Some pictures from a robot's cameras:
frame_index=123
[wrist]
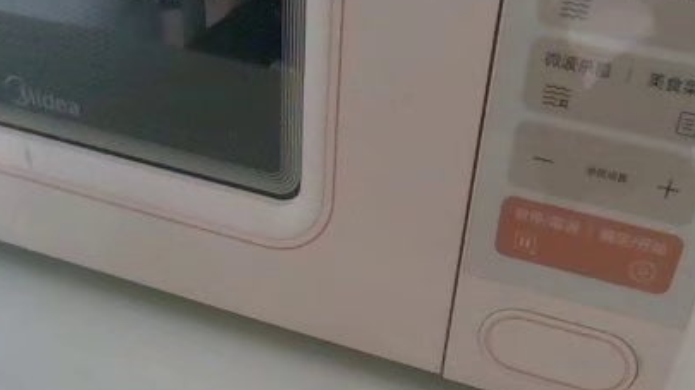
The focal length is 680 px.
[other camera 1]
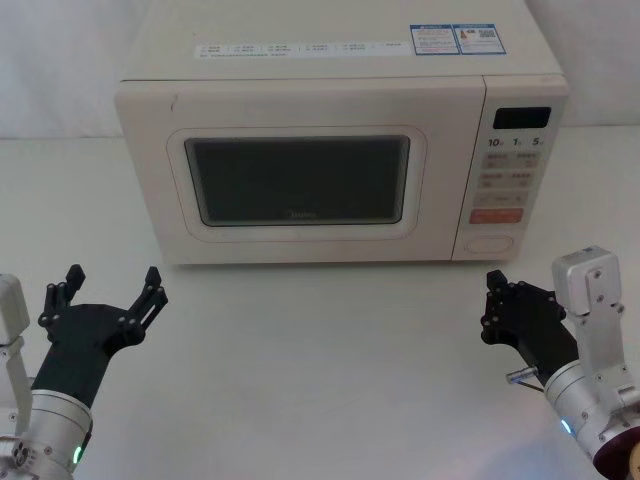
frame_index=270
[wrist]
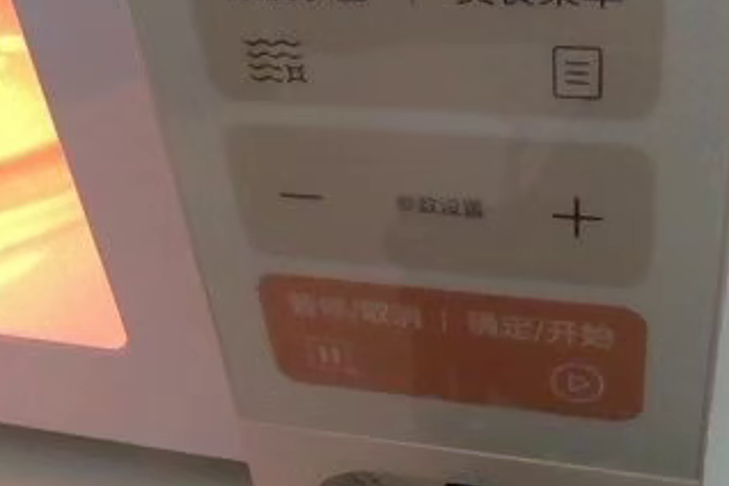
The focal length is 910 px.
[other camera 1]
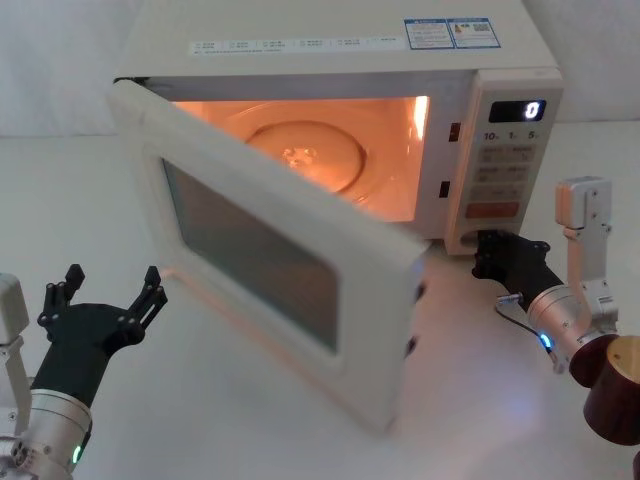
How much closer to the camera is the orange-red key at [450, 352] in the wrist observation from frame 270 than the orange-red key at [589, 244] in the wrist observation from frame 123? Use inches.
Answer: 3.4 inches
